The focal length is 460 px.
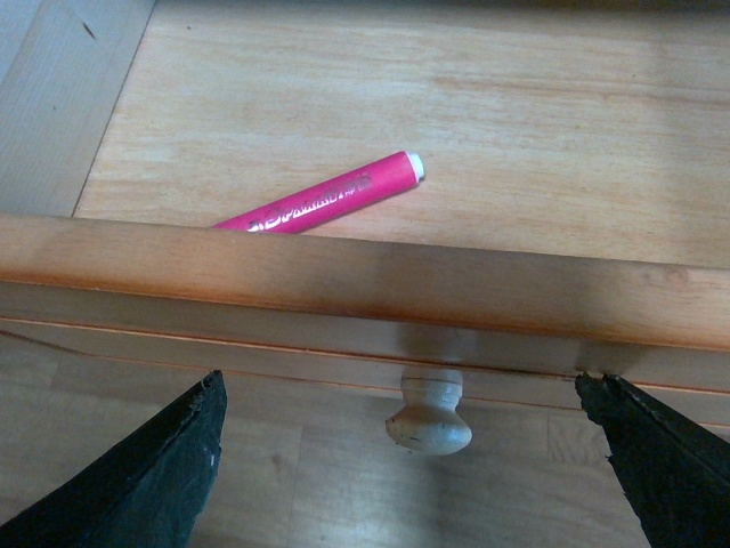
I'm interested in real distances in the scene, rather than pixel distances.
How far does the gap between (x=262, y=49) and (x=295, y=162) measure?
0.259 feet

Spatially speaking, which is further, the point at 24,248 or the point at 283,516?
the point at 283,516

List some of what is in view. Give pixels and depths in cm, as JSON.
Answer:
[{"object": "drawer", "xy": [342, 280], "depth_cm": 7.7}, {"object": "knob", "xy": [428, 418], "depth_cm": 12.2}]

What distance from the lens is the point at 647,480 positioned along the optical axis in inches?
3.20

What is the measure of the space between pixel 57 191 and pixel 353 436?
365 millimetres

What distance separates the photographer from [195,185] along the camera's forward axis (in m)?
0.214

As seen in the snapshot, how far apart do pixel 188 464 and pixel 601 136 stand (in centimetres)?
21.9

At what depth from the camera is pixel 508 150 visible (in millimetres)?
212

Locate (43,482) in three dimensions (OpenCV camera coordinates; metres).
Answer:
(-0.346, 0.218, 0.484)

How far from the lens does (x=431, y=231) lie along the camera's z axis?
196mm

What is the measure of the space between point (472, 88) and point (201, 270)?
193 mm

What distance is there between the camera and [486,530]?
43.3 centimetres

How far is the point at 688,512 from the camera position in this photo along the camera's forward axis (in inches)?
2.87

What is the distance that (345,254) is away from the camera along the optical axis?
0.079 m

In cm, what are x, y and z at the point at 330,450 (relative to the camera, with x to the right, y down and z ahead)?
(-3.7, 17.8, 47.2)

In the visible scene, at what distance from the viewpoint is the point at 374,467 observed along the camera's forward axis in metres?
0.462

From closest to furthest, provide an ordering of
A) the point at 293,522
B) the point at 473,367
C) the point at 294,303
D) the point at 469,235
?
the point at 294,303 → the point at 473,367 → the point at 469,235 → the point at 293,522

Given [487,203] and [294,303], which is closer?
[294,303]
